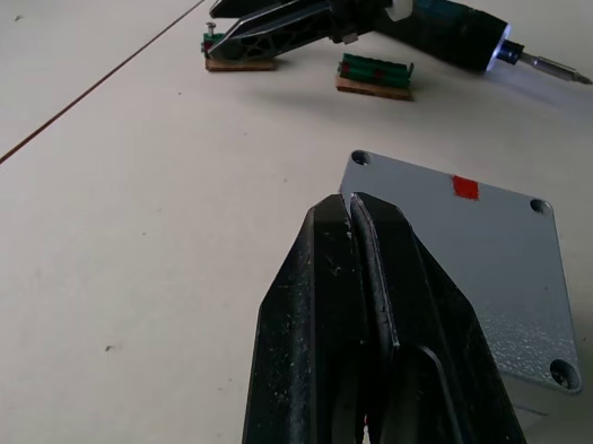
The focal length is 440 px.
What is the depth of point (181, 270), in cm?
18.0
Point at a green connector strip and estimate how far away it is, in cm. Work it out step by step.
Position in the image: (363, 69)
Edge pixels: (339, 66), (410, 76)
Apparent size = √((410 - 339)² + (76 - 66)²) = 72 px
Physical size ≈ 4.5 cm
Distance = focal length · physical size / apparent size = 440 · 4.5 / 72 = 27.5 cm
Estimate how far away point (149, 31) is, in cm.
30.2
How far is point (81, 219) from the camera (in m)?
0.19
